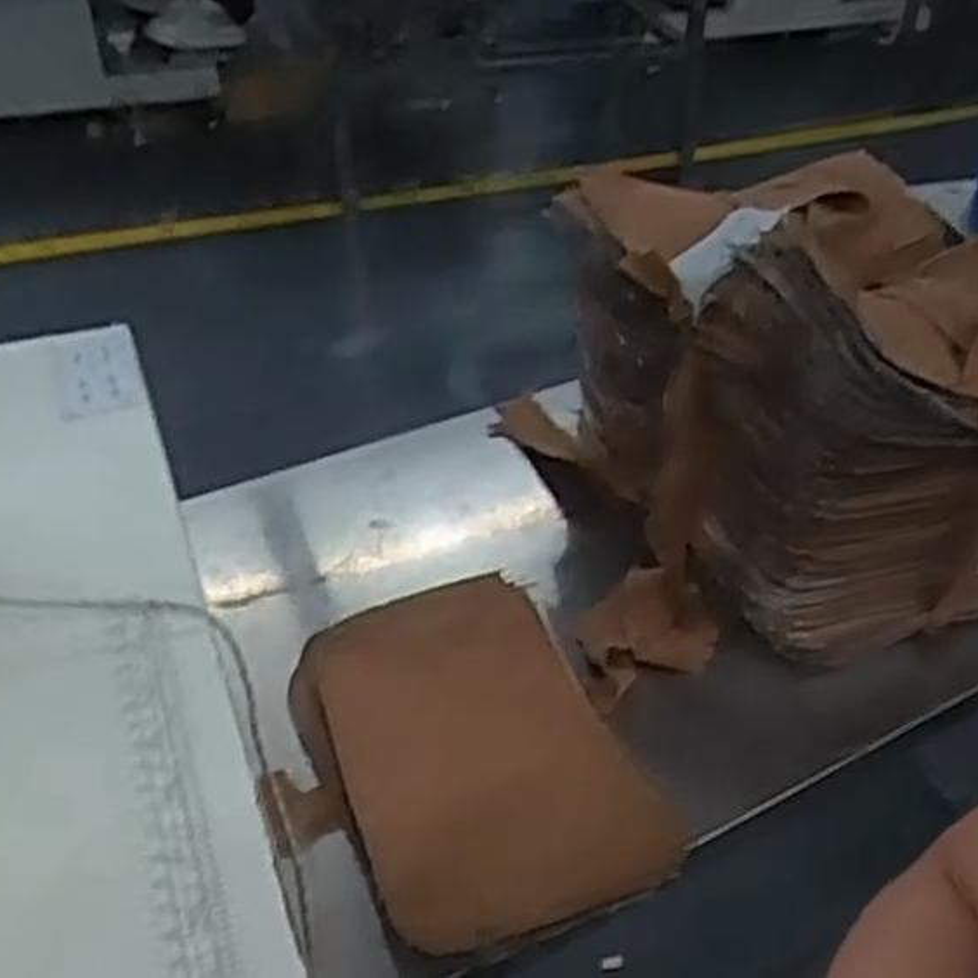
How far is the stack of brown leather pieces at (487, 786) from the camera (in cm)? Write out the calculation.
Edge pixels: (408, 595), (563, 924)
Actual span ≈ 21.5 cm
Apparent span = √((563 - 408)² + (924 - 595)²) = 364 px
Focal length ≈ 1180 px
Distance = focal length · actual span / apparent span = 1180 · 21.5 / 364 = 69.7 cm
